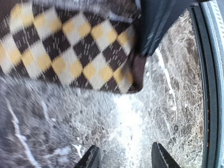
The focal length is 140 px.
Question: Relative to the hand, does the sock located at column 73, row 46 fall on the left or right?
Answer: Looks like left.

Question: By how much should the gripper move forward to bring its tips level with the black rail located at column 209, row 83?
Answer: Approximately 0.115 metres.

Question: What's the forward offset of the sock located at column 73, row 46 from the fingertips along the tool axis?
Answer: Something like 0.065 metres.

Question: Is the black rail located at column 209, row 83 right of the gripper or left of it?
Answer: Should be right.

